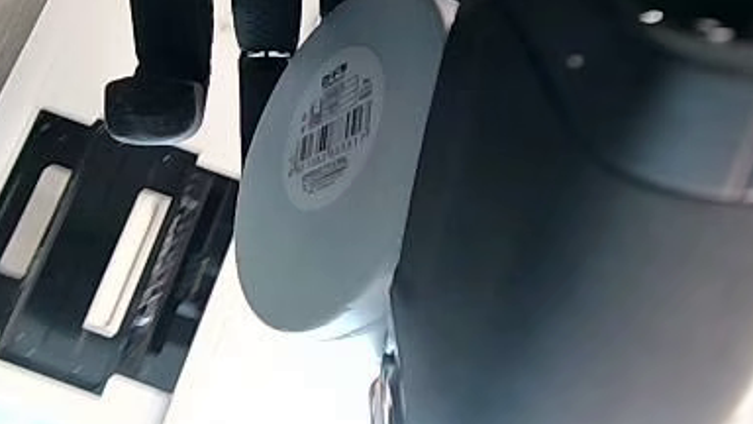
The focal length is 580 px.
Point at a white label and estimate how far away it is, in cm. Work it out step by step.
Location: (336, 124)
Edges: (307, 209), (360, 48)
Size in pixels = sqrt((360 - 307)^2 + (209 - 48)^2) = 169 px
Real size ≈ 2.9 cm
Depth = focal length * real size / size in pixels = 580 * 2.9 / 169 = 10.0 cm
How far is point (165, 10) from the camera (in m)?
0.132
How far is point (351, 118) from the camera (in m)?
0.094
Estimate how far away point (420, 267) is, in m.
0.066
